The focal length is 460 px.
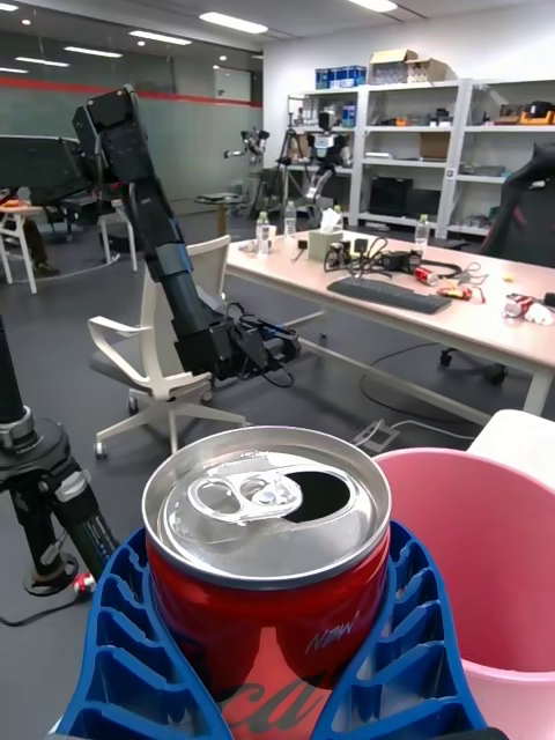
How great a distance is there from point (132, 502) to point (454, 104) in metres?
6.536

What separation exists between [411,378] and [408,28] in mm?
5871

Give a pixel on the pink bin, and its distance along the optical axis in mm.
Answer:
(491,556), 335 mm

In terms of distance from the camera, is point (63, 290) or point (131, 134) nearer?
point (131, 134)

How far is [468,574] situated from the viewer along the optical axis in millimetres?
352

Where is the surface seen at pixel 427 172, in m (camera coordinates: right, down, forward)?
(2.182, -2.857, 6.456)

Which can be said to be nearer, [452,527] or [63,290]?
[452,527]

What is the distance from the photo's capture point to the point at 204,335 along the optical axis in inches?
16.94

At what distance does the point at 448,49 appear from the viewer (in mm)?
5896

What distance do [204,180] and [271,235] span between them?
5.496m

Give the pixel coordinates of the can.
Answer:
[269, 553]

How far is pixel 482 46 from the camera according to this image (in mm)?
5662

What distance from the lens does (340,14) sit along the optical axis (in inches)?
231.60

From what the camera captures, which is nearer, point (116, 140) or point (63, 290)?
point (116, 140)

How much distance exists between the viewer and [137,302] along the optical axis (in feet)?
12.951

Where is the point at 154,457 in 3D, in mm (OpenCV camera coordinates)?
(-547, 386, 2053)

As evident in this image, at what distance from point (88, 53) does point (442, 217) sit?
5268 millimetres

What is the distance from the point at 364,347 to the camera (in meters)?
3.152

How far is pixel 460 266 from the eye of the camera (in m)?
2.065
